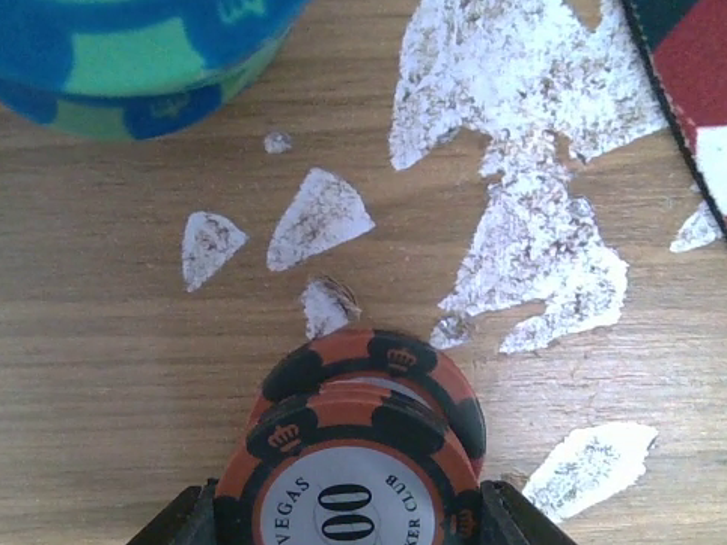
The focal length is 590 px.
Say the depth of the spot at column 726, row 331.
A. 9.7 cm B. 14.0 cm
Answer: A.
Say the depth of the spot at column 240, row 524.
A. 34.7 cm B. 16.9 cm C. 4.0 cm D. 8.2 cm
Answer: D.
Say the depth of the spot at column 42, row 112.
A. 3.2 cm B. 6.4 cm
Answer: B.
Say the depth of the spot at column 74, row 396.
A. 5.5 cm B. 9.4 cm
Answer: B.
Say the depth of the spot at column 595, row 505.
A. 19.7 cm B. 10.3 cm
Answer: B.
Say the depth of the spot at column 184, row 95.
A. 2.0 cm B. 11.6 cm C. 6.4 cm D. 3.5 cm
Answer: C.
